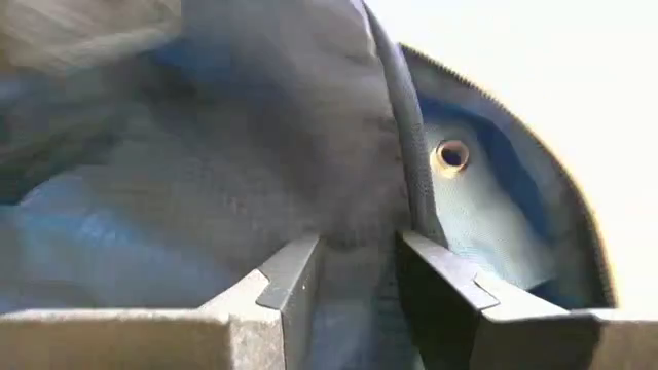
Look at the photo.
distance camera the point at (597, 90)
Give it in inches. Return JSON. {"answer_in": 8.4}
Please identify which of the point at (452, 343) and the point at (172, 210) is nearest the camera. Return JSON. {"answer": "point at (452, 343)"}
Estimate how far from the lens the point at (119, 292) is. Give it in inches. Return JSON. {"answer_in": 4.0}
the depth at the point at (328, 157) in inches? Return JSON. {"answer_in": 4.3}
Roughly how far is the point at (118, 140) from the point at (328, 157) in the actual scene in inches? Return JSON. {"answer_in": 3.0}
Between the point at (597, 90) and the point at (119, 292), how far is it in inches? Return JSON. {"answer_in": 11.0}
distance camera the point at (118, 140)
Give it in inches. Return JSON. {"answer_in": 4.6}
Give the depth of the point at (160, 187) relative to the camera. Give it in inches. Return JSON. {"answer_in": 4.4}
